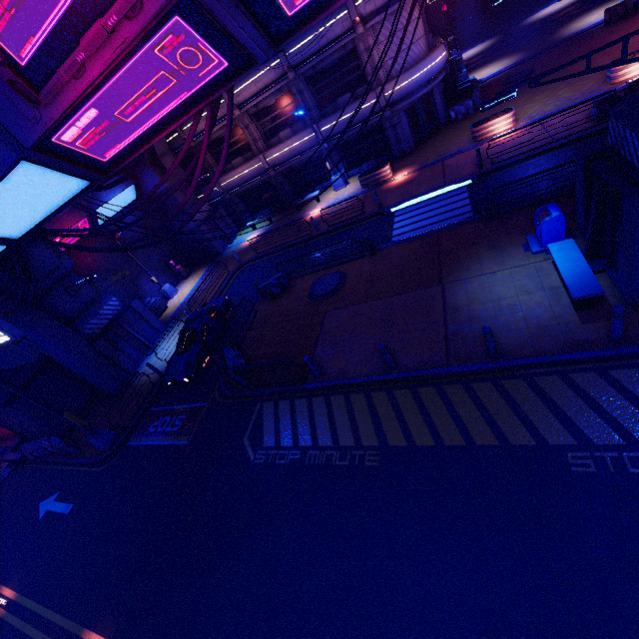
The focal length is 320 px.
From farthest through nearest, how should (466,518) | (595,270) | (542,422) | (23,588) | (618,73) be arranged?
(618,73) → (23,588) → (595,270) → (542,422) → (466,518)

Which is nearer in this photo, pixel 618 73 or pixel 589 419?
pixel 589 419

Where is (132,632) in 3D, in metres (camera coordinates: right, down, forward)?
(-4.99, 8.34, 8.52)

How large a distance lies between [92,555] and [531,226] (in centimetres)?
1958

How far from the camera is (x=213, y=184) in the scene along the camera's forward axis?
7.34 meters

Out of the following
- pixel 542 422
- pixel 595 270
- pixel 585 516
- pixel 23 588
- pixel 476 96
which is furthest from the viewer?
pixel 476 96

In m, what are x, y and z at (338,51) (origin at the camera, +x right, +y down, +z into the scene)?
(1.24, -17.14, 20.42)

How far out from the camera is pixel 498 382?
8.51 meters

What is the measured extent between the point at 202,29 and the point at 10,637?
57.8 feet

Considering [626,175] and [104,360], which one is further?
[104,360]

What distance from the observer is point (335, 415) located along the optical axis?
10.3 metres

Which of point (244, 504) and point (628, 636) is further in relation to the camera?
point (244, 504)

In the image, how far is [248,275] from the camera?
2227 centimetres

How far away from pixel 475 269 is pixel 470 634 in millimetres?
10001

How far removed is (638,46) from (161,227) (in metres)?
27.1

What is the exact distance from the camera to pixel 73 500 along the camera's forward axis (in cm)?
1377

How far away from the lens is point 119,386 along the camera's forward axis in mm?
18516

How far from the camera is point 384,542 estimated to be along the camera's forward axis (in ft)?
23.6

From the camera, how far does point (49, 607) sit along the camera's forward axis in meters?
10.4

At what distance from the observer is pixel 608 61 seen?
18297 millimetres

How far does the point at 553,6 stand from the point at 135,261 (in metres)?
48.5

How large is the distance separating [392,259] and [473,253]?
11.5ft

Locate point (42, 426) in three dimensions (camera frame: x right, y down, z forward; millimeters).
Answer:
(-14823, 5742, 17094)
